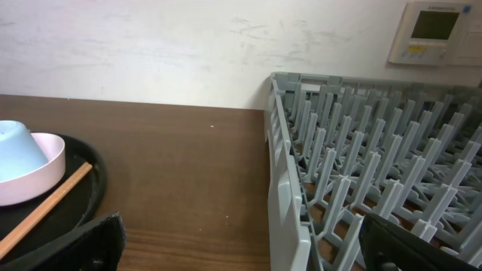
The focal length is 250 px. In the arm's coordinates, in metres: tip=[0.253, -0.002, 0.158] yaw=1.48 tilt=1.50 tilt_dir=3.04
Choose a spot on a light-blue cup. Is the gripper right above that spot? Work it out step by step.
Light-blue cup: pixel (22, 156)
Where the gripper would land: below the picture
Offset right in the picture ~ -0.264 m
Offset up in the picture ~ 0.182 m
Picture right, in the arm's axes = (cos(yaw), sin(yaw)) = (cos(1.48), sin(1.48)) = (0.091, 0.996)
Picture up, in the arm's axes = (-sin(yaw), cos(yaw)) = (-0.996, 0.091)
Move = offset right * picture right + offset up * picture up = -0.264 * (0.091, 0.996) + 0.182 * (-0.996, 0.091) = (-0.205, -0.246) m
New position = tip + move = (0.253, -0.002) + (-0.205, -0.246) = (0.048, -0.248) m
Length of the move = sqrt((-0.205)**2 + (-0.246)**2) = 0.320 m
Lined up (within 0.02 m)? 0.320 >= 0.02, so no
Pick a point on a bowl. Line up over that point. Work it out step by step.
Bowl: pixel (20, 188)
Where the gripper would land: below the picture
Offset right in the picture ~ -0.259 m
Offset up in the picture ~ 0.159 m
Picture right, in the arm's axes = (cos(yaw), sin(yaw)) = (cos(1.48), sin(1.48)) = (0.091, 0.996)
Picture up, in the arm's axes = (-sin(yaw), cos(yaw)) = (-0.996, 0.091)
Move = offset right * picture right + offset up * picture up = -0.259 * (0.091, 0.996) + 0.159 * (-0.996, 0.091) = (-0.182, -0.243) m
New position = tip + move = (0.253, -0.002) + (-0.182, -0.243) = (0.071, -0.245) m
Length of the move = sqrt((-0.182)**2 + (-0.243)**2) = 0.304 m
Lined up already (within 0.02 m)? 0.304 >= 0.02, so no
